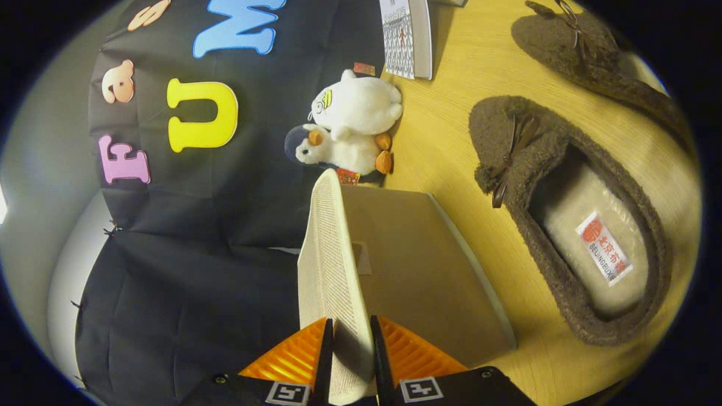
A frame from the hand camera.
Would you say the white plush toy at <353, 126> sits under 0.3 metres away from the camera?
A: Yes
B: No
B

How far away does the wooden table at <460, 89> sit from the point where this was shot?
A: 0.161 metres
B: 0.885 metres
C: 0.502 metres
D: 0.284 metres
D

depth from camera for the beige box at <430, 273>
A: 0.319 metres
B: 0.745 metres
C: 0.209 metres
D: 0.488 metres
C

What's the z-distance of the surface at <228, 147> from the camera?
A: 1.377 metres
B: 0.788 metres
B

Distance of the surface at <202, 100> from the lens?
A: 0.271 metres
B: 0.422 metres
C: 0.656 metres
C

